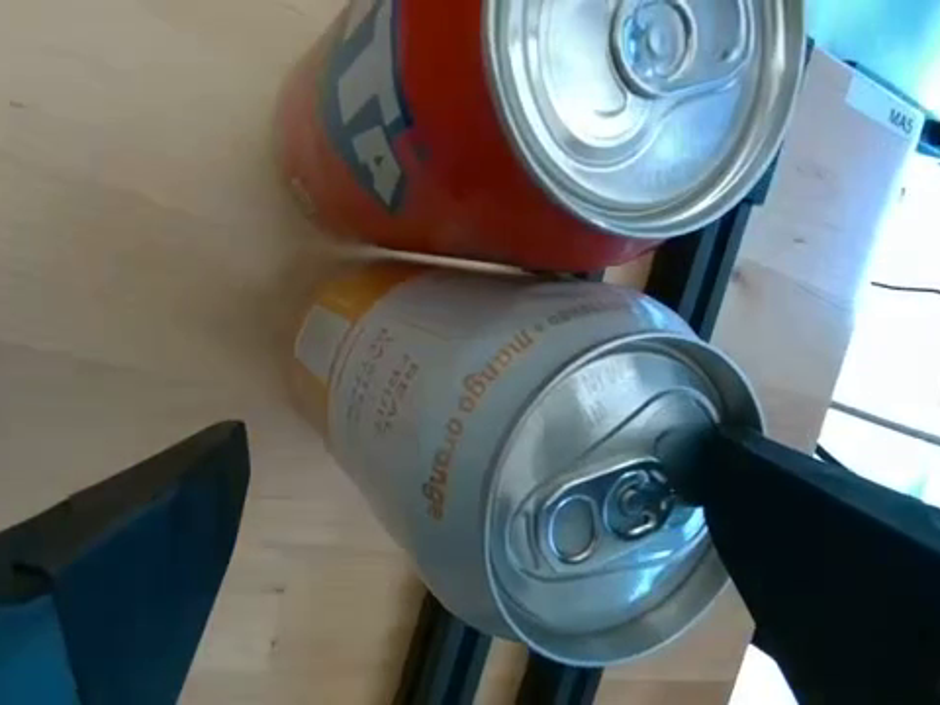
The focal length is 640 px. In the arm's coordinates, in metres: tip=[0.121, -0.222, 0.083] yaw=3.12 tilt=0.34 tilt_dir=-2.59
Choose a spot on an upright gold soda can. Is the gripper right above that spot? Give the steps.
Upright gold soda can: at (429, 400)
Going straight down, the gripper lands at: (481, 464)
Offset right in the picture: about -0.009 m
Offset up in the picture: about 0.012 m
Picture right, in the arm's axes = (cos(yaw), sin(yaw)) = (cos(3.12), sin(3.12)) = (-1.000, 0.022)
Picture up, in the arm's axes = (-sin(yaw), cos(yaw)) = (-0.022, -1.000)
Move = offset right * picture right + offset up * picture up = -0.009 * (-1.000, 0.022) + 0.012 * (-0.022, -1.000) = (0.009, -0.012) m
Goal = tip + move = (0.121, -0.222) + (0.009, -0.012) = (0.130, -0.234) m
Length of the move = sqrt(0.009^2 + (-0.012)^2) = 0.015 m
Lined up (within 0.02 m)? 0.015 < 0.02, so yes
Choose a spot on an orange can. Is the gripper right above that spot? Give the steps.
Orange can: at (574, 120)
Going straight down, the gripper lands at: (481, 464)
Offset right in the picture: about 0.006 m
Offset up in the picture: about 0.053 m
Picture right, in the arm's axes = (cos(yaw), sin(yaw)) = (cos(3.12), sin(3.12)) = (-1.000, 0.022)
Picture up, in the arm's axes = (-sin(yaw), cos(yaw)) = (-0.022, -1.000)
Move = offset right * picture right + offset up * picture up = 0.006 * (-1.000, 0.022) + 0.053 * (-0.022, -1.000) = (-0.007, -0.053) m
Goal = tip + move = (0.121, -0.222) + (-0.007, -0.053) = (0.114, -0.275) m
Length of the move = sqrt((-0.007)^2 + (-0.053)^2) = 0.053 m
Lined up (within 0.02 m)? 0.053 >= 0.02, so no
